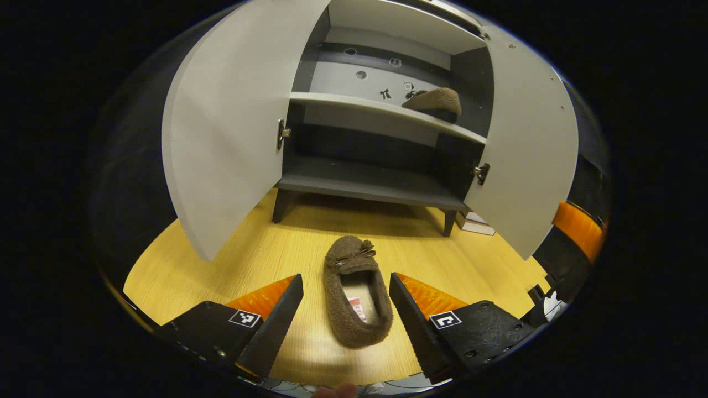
Query: Camera-wise, pixel 410,292 or the wooden floor at 232,260, which is closer?
Result: pixel 410,292
Query: Let me know the depth of pixel 468,198. Answer in cm.
Result: 39.7
Query: Measure the wooden floor at 232,260 to pixel 285,254, straight line. Answer in cm.
Result: 11.4
Query: Please report the distance between the lens and pixel 285,254. Answer in cm.
Result: 32.5
Query: Find the distance between pixel 284,266 and the camera. Answer in cm.
Result: 29.5
